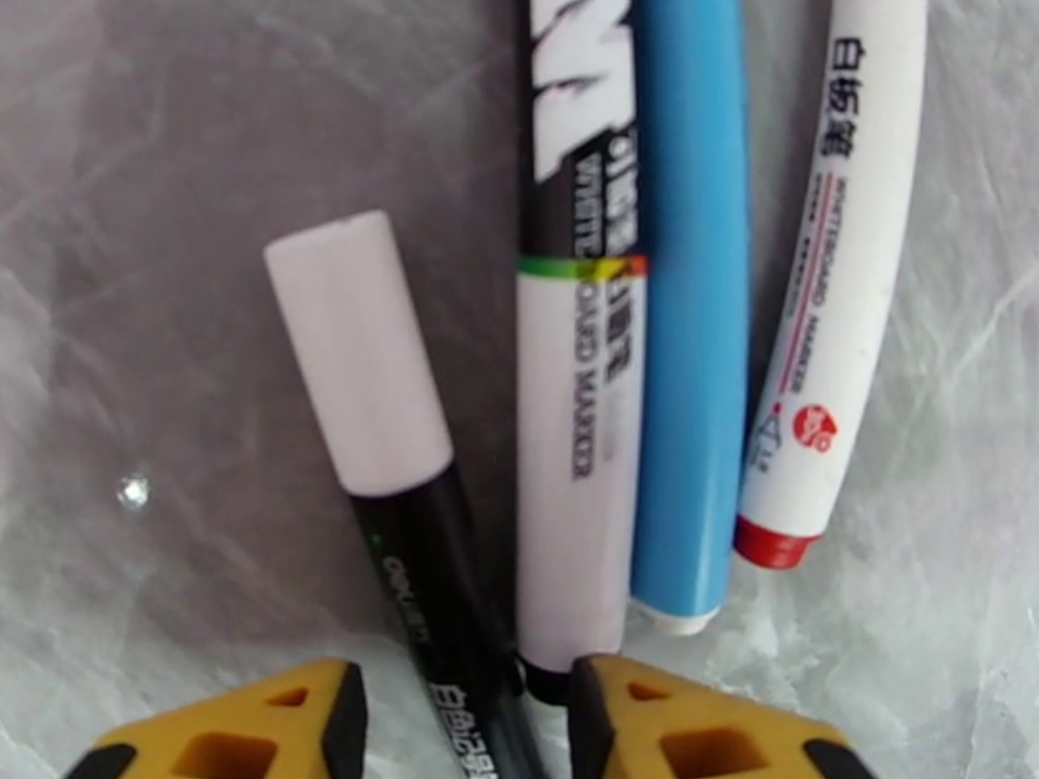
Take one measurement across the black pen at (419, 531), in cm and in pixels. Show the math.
True size ~ 1.4 cm
Endpoints: (369, 547), (469, 517)
Size in pixels = sqrt((469 - 369)**2 + (547 - 517)**2) = 104 px
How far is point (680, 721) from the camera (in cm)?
7.0
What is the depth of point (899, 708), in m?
0.133
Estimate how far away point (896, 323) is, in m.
0.104
